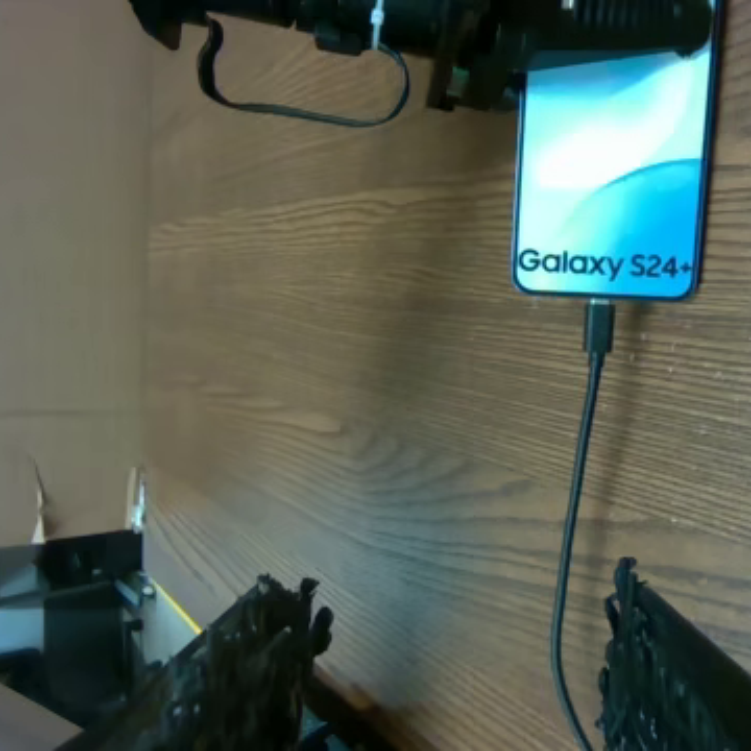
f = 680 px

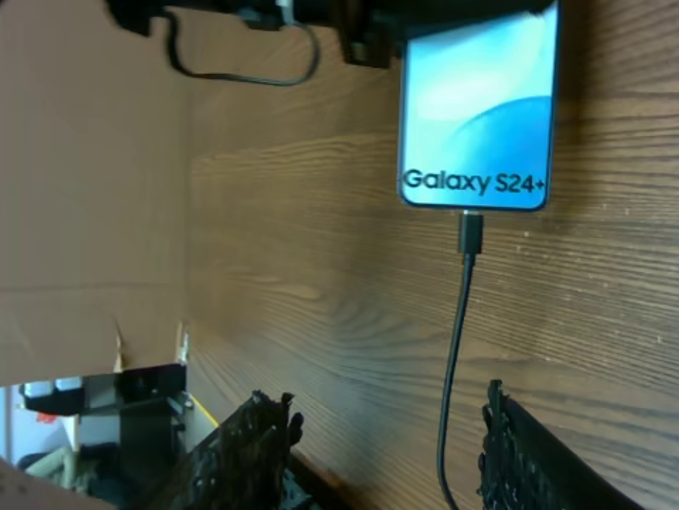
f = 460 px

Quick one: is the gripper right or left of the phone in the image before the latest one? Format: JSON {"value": "left"}
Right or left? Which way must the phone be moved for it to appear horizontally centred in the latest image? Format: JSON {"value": "left"}
